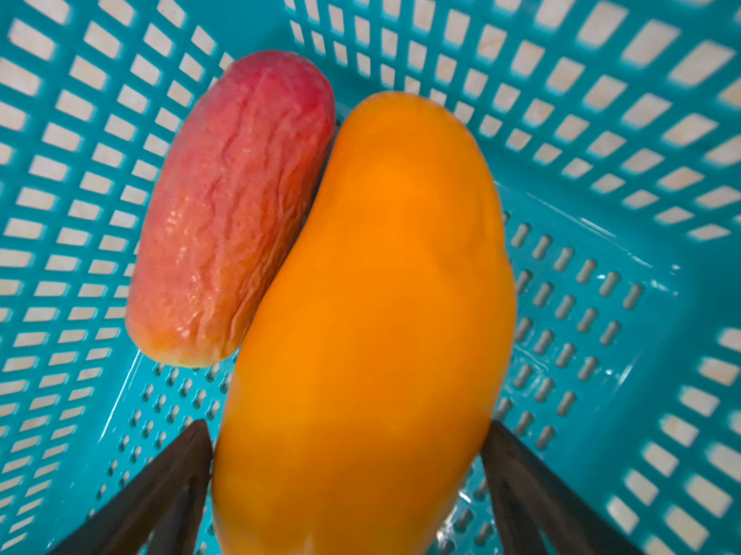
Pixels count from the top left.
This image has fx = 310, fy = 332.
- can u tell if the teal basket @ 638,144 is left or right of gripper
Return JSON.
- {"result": "right"}
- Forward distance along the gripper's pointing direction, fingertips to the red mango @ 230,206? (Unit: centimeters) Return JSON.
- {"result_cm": 3.8}
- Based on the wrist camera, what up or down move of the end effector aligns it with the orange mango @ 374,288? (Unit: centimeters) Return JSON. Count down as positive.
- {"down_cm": -5.1}
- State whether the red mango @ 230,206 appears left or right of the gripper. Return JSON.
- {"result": "left"}
